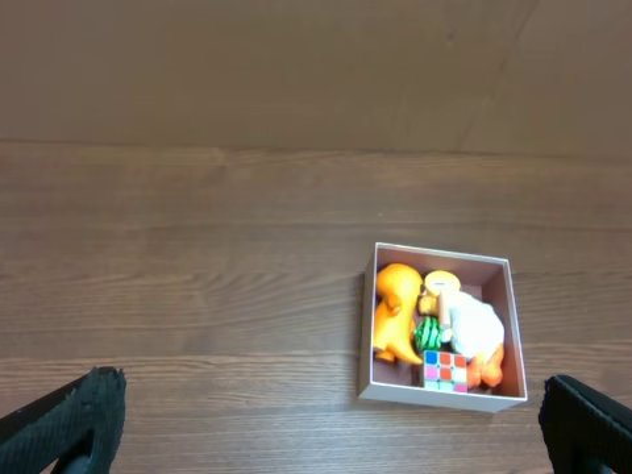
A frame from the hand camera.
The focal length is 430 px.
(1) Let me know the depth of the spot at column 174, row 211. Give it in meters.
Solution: I'd estimate 0.700 meters.
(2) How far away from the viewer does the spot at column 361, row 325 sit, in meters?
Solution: I'd say 0.623 meters.
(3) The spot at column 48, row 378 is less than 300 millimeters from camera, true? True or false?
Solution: False
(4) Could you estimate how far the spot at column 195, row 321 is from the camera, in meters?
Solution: I'd estimate 0.608 meters.
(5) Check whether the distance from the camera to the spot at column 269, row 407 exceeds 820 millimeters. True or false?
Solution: False
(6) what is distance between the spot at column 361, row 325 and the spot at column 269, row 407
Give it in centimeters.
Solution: It comes to 17.0 centimeters.
